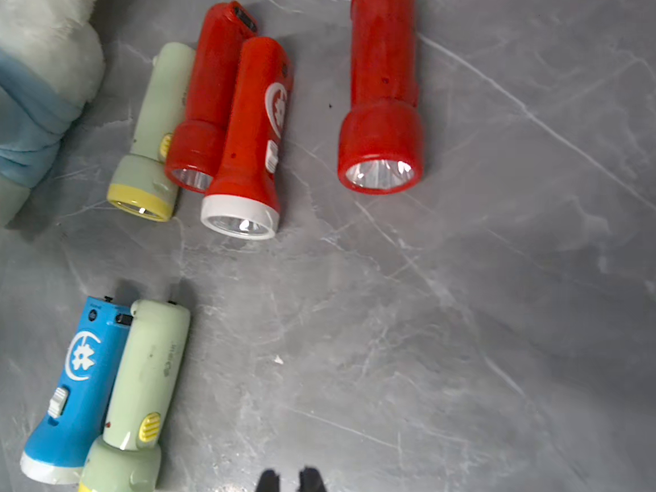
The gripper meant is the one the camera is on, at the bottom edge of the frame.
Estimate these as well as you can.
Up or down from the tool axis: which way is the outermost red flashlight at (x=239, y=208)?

up

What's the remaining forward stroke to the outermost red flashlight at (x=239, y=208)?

14.7 cm

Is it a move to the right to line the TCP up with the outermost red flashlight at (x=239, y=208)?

no

